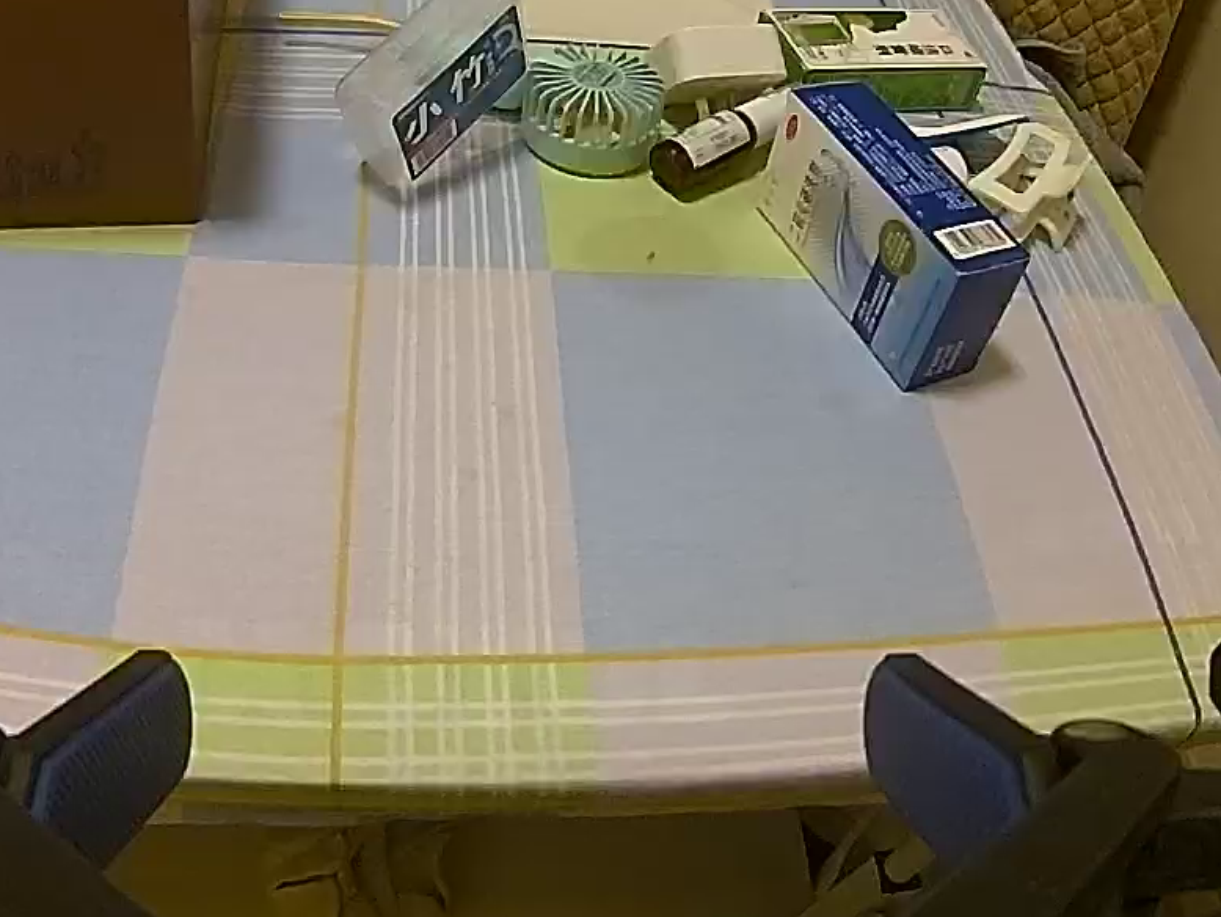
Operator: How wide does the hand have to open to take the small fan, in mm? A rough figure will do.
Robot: 62
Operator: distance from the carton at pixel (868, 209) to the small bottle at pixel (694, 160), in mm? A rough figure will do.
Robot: 89
